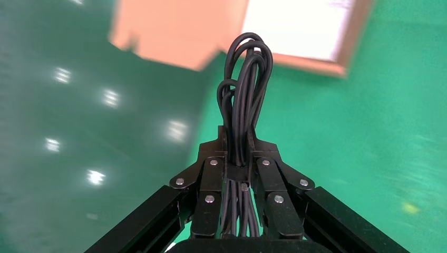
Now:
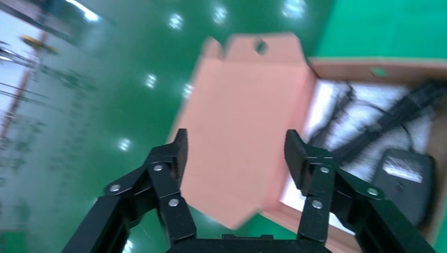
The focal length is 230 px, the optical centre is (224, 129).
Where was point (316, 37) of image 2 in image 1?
out of view
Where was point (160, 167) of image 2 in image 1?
on the gripper
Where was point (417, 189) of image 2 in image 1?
out of view
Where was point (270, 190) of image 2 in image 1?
[231, 25]
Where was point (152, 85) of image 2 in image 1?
out of view
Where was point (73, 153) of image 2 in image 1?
out of view
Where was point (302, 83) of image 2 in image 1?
out of view
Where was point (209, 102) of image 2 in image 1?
out of view
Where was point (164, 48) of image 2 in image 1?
out of view
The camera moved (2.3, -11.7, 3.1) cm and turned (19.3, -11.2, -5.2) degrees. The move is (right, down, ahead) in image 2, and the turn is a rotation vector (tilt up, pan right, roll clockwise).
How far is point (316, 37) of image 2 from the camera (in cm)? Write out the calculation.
Match in image 1: out of view, so can't triangulate
Depth by eye ≈ 37.7 cm
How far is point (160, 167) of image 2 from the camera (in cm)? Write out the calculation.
Match in image 1: it moves with the camera, so can't triangulate
Depth by eye ≈ 11.5 cm
